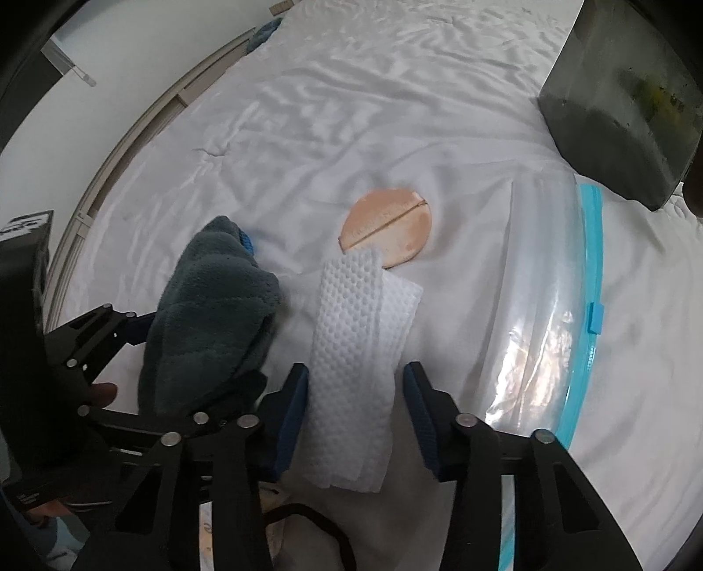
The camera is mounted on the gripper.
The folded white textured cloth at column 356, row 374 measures 3.9 cm across.
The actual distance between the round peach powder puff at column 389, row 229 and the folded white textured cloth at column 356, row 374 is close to 7.8 cm.
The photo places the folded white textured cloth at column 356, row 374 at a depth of 11.3 cm.
